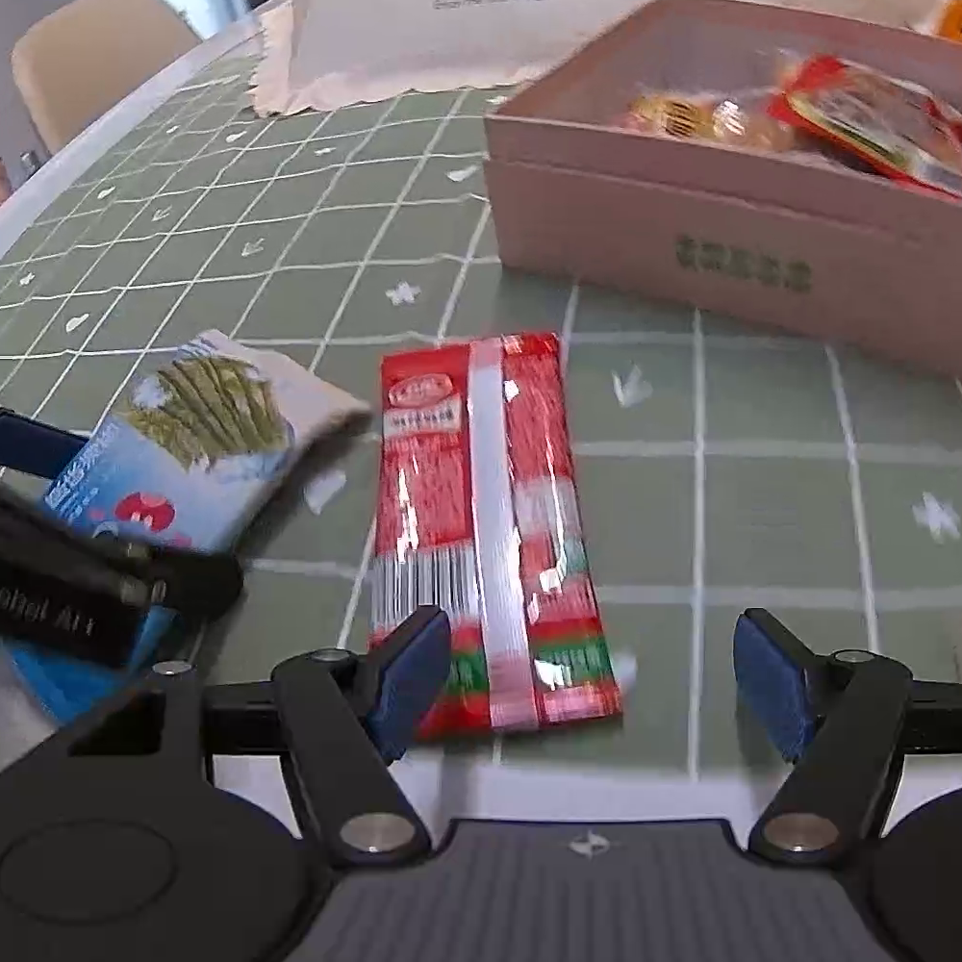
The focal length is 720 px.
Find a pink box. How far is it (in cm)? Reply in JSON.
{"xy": [814, 247], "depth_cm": 22.0}
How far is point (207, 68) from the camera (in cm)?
59.4
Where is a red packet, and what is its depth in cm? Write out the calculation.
Position in the image: (477, 534)
Edges: (375, 557), (579, 521)
Span in the image = sqrt((579 - 375)^2 + (557 - 521)^2) = 207 px
Physical span ≈ 5.8 cm
Distance = focal length * physical span / span in the image = 720 * 5.8 / 207 = 20.2 cm
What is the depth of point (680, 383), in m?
0.237
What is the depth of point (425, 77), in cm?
43.7
